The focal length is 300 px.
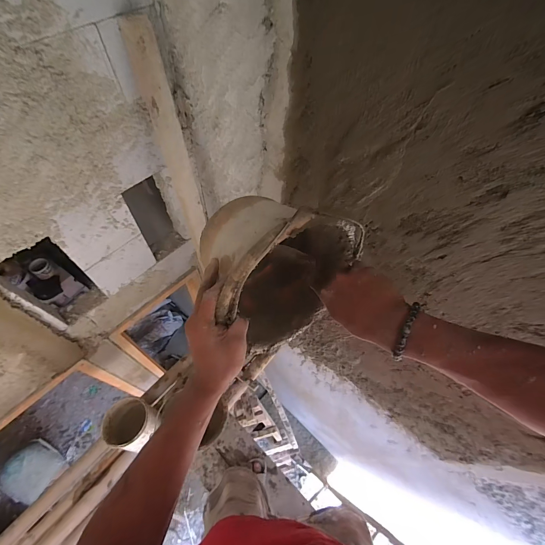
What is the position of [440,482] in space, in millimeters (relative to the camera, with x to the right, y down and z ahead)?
(751, 938, 1344)

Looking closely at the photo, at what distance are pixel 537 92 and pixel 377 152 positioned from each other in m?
0.218

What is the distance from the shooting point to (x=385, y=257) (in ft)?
2.202

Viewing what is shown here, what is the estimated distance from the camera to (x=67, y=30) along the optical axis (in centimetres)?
62.4

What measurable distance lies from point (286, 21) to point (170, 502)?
2.335ft

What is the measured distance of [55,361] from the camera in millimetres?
1189

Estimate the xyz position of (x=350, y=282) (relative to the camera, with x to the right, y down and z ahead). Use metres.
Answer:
(0.094, 0.012, 0.362)

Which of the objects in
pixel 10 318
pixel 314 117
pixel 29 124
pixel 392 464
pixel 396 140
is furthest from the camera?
pixel 392 464

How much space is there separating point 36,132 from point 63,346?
0.823 metres

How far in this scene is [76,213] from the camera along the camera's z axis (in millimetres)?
873

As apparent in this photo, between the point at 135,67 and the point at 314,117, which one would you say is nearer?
the point at 314,117

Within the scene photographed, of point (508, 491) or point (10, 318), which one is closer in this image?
point (10, 318)

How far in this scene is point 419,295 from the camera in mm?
668

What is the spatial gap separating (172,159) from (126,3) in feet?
1.113

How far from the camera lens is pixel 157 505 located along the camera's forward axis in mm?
329

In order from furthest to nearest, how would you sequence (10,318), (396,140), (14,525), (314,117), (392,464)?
(392,464), (14,525), (10,318), (314,117), (396,140)

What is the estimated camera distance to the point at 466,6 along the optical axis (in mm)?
339

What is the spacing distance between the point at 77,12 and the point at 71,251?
612 millimetres

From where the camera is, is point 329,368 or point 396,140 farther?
point 329,368

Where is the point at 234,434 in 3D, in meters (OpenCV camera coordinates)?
(-0.159, 0.686, 1.269)

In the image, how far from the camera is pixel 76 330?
1.164m

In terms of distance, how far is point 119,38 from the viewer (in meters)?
0.700

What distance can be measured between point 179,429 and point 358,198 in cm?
51.8
